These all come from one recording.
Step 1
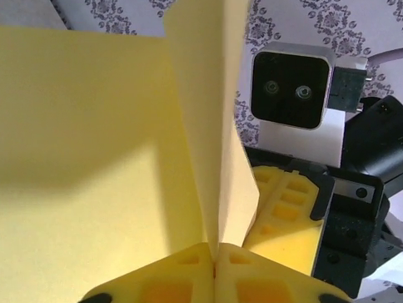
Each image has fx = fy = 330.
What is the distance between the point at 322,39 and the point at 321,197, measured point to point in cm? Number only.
58.4
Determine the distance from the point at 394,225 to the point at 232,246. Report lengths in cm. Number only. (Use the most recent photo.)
30.8
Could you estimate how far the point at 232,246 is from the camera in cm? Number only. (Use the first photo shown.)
8.8
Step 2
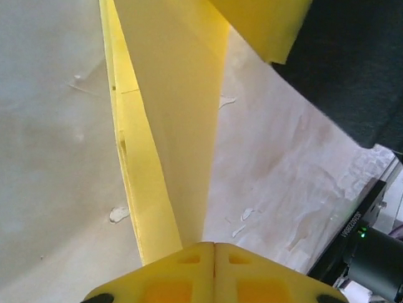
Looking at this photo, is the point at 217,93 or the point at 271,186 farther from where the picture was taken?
point at 271,186
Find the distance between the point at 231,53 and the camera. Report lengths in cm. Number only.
11.8
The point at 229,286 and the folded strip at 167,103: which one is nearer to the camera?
point at 229,286
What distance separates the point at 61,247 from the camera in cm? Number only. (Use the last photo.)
9.5
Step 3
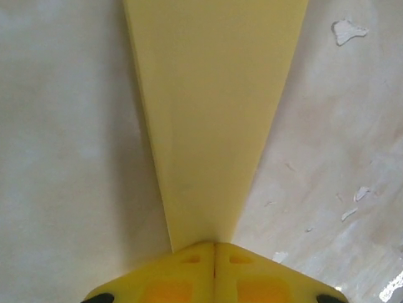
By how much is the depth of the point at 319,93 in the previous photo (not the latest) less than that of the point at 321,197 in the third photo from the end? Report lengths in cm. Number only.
7.0
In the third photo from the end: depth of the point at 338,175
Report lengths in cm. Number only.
18.9
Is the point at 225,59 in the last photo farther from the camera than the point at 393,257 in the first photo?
No.
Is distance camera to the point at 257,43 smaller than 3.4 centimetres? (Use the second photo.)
No.
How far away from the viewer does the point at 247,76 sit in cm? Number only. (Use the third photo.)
7.4
